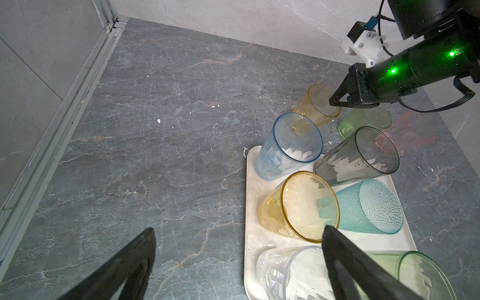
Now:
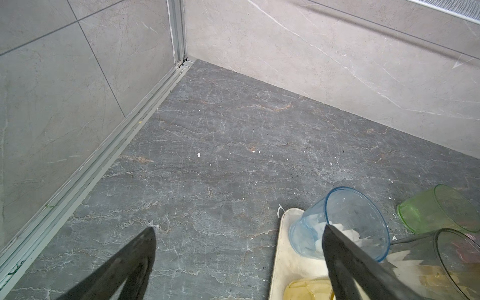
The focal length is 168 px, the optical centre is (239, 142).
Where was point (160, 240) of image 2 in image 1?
[141, 203]
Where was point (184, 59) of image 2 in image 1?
[115, 20]
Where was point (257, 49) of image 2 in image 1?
out of view
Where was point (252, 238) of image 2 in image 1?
[225, 178]
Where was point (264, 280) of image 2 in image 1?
[240, 206]
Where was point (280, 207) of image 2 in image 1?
[245, 148]
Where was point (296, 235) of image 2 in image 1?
[259, 165]
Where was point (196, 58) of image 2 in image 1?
[128, 17]
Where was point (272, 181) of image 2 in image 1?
[235, 129]
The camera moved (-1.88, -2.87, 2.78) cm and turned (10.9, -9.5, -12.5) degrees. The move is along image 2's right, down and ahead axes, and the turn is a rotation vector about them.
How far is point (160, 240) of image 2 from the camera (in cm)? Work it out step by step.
Match in image 1: (141, 203)
Lens distortion: small, but non-square pixels can throw off triangulation
Depth ≈ 28.2 cm
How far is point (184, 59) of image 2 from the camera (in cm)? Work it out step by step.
Match in image 1: (115, 20)
Lens distortion: small, but non-square pixels can throw off triangulation
Depth ≈ 60.1 cm
